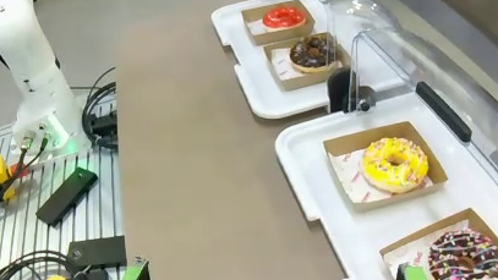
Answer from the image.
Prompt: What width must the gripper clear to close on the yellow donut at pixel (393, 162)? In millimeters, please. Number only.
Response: 93

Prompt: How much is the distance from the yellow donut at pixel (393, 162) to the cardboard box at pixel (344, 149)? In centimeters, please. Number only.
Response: 7.7

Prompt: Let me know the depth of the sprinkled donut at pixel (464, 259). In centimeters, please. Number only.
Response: 47.5

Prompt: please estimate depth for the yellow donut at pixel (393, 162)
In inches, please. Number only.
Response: 24.5

